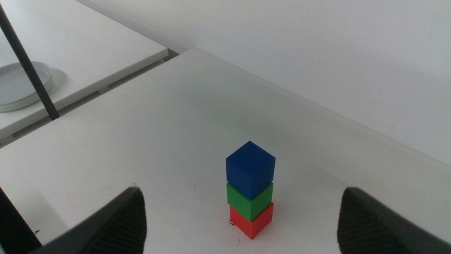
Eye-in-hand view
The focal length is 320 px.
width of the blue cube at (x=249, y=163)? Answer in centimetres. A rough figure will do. 7 centimetres wide.
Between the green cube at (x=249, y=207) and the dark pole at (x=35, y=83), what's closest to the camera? Should be the green cube.
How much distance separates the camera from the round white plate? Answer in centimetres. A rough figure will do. 77 centimetres.
